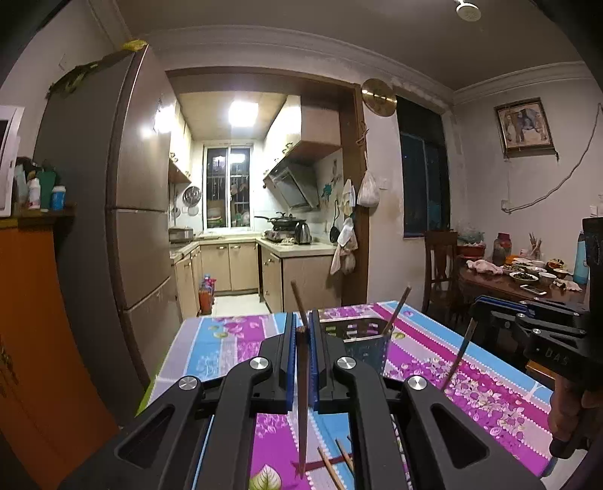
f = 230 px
1. between pixel 476,264 and pixel 288,210 which is further from camera
Pixel 288,210
2. In this picture, how far from the camera is pixel 157,210 in feet?
3 feet
3. Estimate how far from the lens pixel 351,104 is. (Unit: feet)
5 feet
4. Depth reading at pixel 352,255 in feet?
6 feet
5. For this image, determine the depth of pixel 454,318. (Unit: feet)
6 feet
6. How far does pixel 288,210 sit from pixel 352,255 in feet?
6 feet
7. How far into the scene is pixel 365,243, counting from the camera in feet?
5 feet
